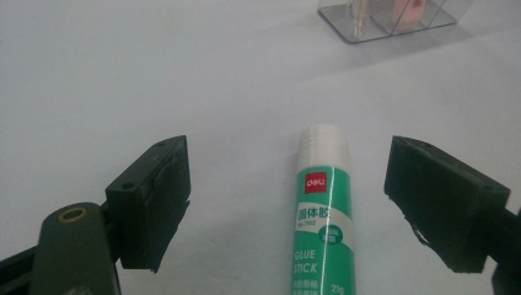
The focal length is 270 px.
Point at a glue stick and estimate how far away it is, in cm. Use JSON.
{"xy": [322, 242], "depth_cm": 10.3}
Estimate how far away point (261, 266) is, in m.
0.12
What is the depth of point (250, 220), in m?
0.13
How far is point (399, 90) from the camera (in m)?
0.20
